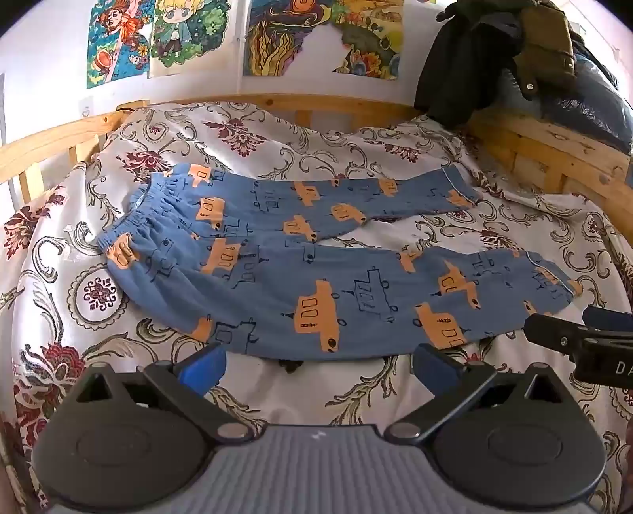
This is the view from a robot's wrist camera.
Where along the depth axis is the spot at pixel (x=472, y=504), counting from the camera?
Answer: roughly 3.5 centimetres
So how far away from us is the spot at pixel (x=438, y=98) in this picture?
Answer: roughly 63.9 centimetres
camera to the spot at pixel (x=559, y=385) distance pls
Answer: roughly 6.2 centimetres
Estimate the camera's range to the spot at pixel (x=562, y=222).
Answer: roughly 40.6 centimetres
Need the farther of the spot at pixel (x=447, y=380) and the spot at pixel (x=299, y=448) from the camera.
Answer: the spot at pixel (x=447, y=380)
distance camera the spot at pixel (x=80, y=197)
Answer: roughly 27.2 centimetres
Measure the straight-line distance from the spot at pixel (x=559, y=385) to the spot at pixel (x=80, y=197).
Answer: roughly 45.2 centimetres
